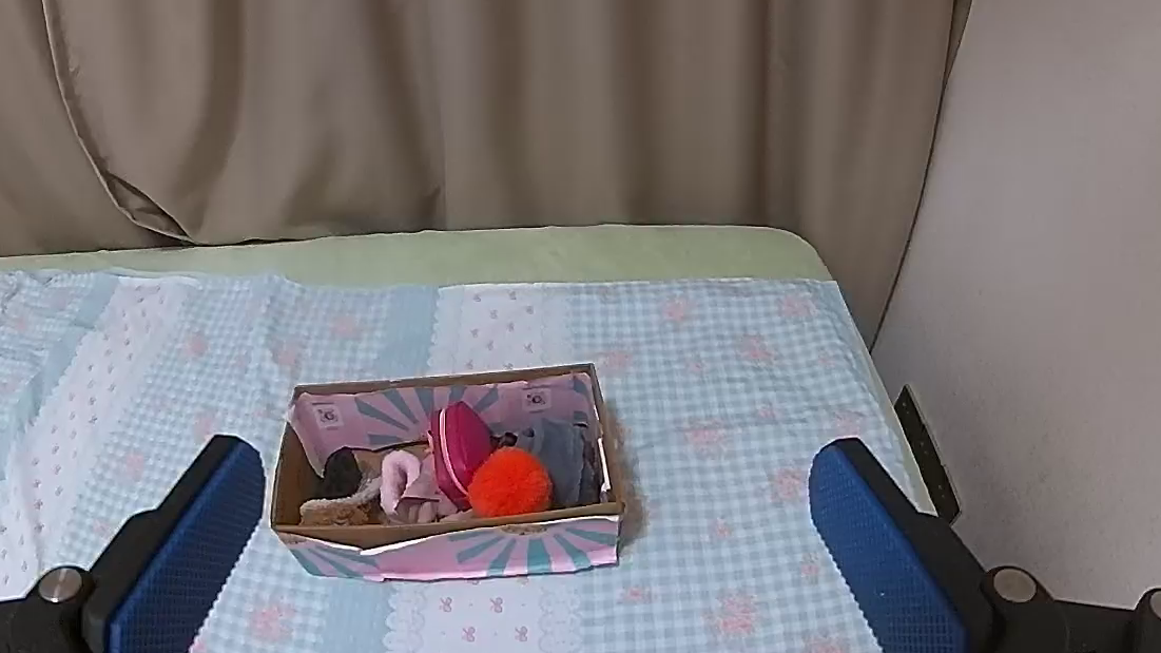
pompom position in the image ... (510, 484)
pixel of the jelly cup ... No jelly cup visible.
